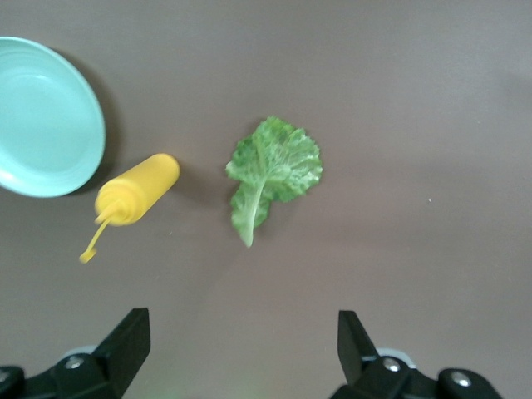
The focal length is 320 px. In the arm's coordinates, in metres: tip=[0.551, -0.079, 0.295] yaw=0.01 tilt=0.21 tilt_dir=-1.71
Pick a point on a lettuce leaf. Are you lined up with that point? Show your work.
Lettuce leaf: at (276, 162)
Going straight down, the gripper lands at: (263, 179)
Gap right in the picture ≈ 0.017 m
Gap up in the picture ≈ 0.023 m
Picture right, in the arm's axes = (cos(yaw), sin(yaw)) = (cos(0.01), sin(0.01)) = (1.000, 0.010)
Picture up, in the arm's axes = (-sin(yaw), cos(yaw)) = (-0.010, 1.000)
Move = gap right * picture right + gap up * picture up = 0.017 * (1.000, 0.010) + 0.023 * (-0.010, 1.000) = (0.017, 0.023) m
New position = tip + move = (0.551, -0.079) + (0.017, 0.023) = (0.568, -0.056) m
Length of the move = sqrt(0.017^2 + 0.023^2) = 0.029 m
Lined up (within 0.02 m)? 0.029 >= 0.02, so no
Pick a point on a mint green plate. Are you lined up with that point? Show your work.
Mint green plate: at (52, 126)
Going straight down, the gripper lands at: (263, 179)
Gap right in the picture ≈ -0.283 m
Gap up in the picture ≈ 0.070 m
Picture right, in the arm's axes = (cos(yaw), sin(yaw)) = (cos(0.01), sin(0.01)) = (1.000, 0.010)
Picture up, in the arm's axes = (-sin(yaw), cos(yaw)) = (-0.010, 1.000)
Move = gap right * picture right + gap up * picture up = -0.283 * (1.000, 0.010) + 0.070 * (-0.010, 1.000) = (-0.284, 0.067) m
New position = tip + move = (0.551, -0.079) + (-0.284, 0.067) = (0.267, -0.012) m
Length of the move = sqrt((-0.284)^2 + 0.067^2) = 0.292 m
Lined up (within 0.02 m)? 0.292 >= 0.02, so no
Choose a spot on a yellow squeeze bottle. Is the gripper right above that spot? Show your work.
Yellow squeeze bottle: at (126, 197)
Going straight down, the gripper lands at: (263, 179)
Gap right in the picture ≈ -0.128 m
Gap up in the picture ≈ 0.015 m (as if seen from straight overhead; perspective puts the point's pixel below the landing spot)
Picture right, in the arm's axes = (cos(yaw), sin(yaw)) = (cos(0.01), sin(0.01)) = (1.000, 0.010)
Picture up, in the arm's axes = (-sin(yaw), cos(yaw)) = (-0.010, 1.000)
Move = gap right * picture right + gap up * picture up = -0.128 * (1.000, 0.010) + 0.015 * (-0.010, 1.000) = (-0.128, 0.014) m
New position = tip + move = (0.551, -0.079) + (-0.128, 0.014) = (0.423, -0.065) m
Length of the move = sqrt((-0.128)^2 + 0.014^2) = 0.129 m
Lined up (within 0.02 m)? 0.129 >= 0.02, so no
